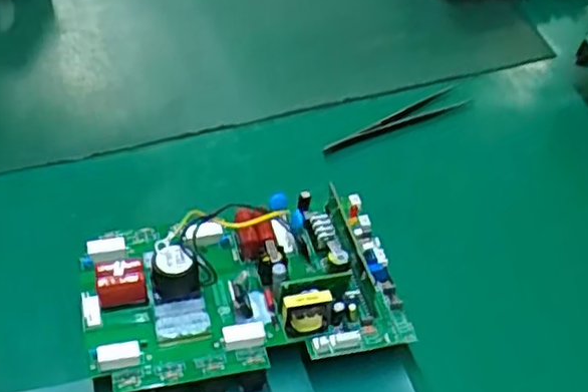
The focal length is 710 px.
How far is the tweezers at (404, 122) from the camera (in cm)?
54.2
